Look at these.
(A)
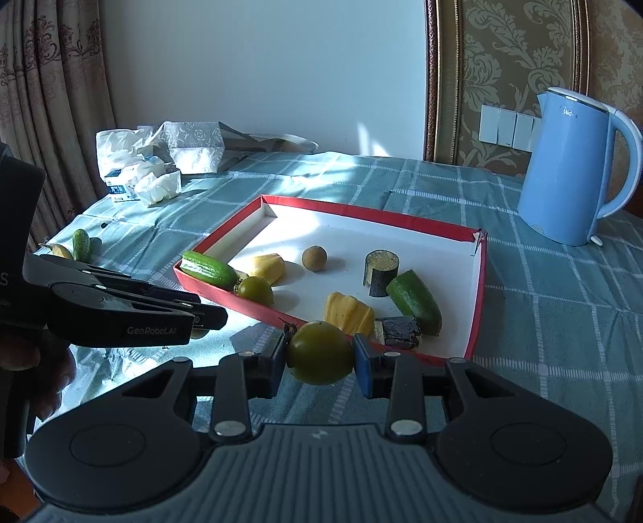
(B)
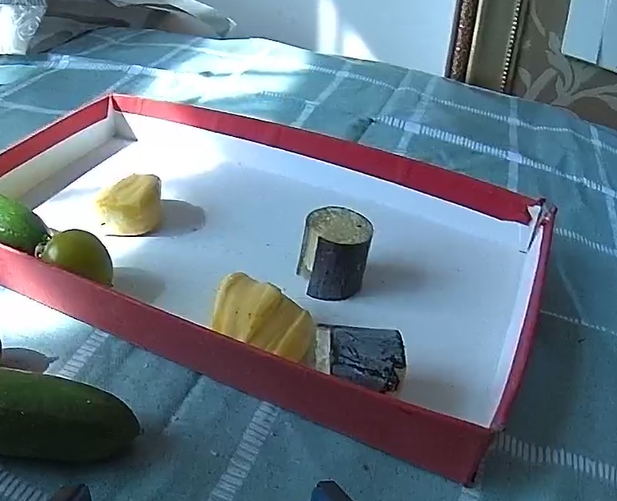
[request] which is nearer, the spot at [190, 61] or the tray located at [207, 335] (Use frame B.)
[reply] tray located at [207, 335]
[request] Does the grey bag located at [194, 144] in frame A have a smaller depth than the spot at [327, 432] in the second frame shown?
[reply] No
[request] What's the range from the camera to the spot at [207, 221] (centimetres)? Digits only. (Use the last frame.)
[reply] 35.5
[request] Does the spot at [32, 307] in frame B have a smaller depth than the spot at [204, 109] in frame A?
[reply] Yes
